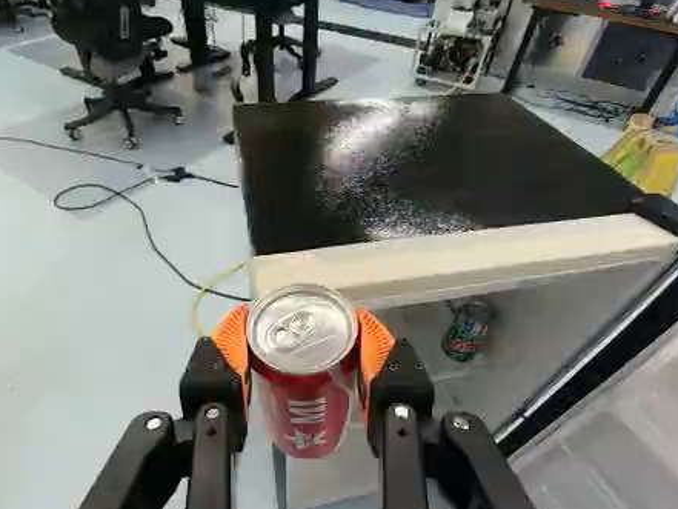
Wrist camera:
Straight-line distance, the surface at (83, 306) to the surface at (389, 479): 1.38 m.
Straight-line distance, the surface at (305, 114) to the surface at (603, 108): 3.28 m.
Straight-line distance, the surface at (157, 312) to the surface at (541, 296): 1.10 m.
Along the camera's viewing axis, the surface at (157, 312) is 1.18 m out.
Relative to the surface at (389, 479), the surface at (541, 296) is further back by 0.48 m.
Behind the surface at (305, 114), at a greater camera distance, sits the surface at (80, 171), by 1.19 m.
